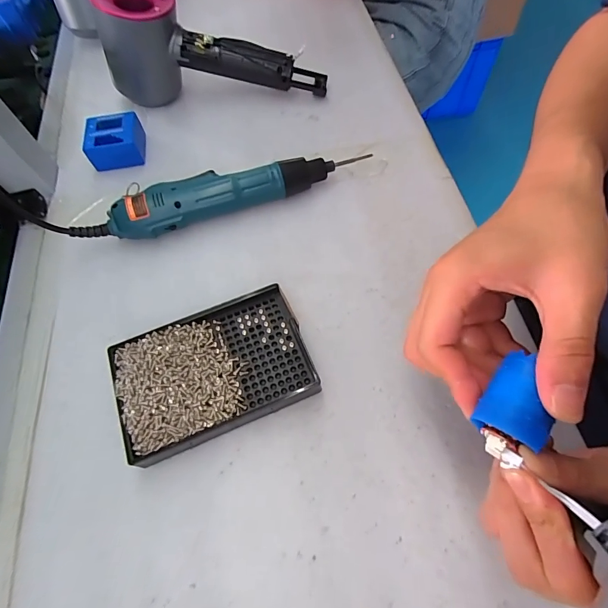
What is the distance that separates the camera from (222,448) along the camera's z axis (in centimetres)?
26.1

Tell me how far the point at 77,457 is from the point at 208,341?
0.125 m

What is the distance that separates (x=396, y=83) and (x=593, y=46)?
0.669 feet

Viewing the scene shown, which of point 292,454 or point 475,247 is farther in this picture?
point 292,454

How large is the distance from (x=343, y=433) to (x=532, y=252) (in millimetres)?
167

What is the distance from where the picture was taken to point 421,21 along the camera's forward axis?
61.4cm

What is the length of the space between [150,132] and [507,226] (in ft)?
1.246

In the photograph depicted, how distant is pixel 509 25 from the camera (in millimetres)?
1065

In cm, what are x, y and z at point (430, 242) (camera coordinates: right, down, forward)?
(11.6, -5.7, 33.5)

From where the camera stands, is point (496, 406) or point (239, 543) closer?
point (496, 406)

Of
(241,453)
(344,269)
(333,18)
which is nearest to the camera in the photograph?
(241,453)

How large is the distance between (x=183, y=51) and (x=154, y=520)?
1.406ft

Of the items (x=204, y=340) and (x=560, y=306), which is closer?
(x=560, y=306)

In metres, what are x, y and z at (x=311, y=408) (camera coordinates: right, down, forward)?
(0.006, 0.077, 0.271)

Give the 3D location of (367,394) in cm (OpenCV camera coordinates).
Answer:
(4.8, 6.8, 27.4)

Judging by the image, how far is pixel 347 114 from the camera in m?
0.415

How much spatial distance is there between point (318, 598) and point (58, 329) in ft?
0.911

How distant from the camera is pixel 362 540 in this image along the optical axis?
23.0 cm

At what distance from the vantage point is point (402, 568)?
0.730 feet

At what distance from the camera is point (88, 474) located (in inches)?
10.33

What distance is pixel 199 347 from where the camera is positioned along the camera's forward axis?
277mm

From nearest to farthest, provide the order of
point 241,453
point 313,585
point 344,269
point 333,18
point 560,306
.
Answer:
point 560,306 < point 313,585 < point 241,453 < point 344,269 < point 333,18

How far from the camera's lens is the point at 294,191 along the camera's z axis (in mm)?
352
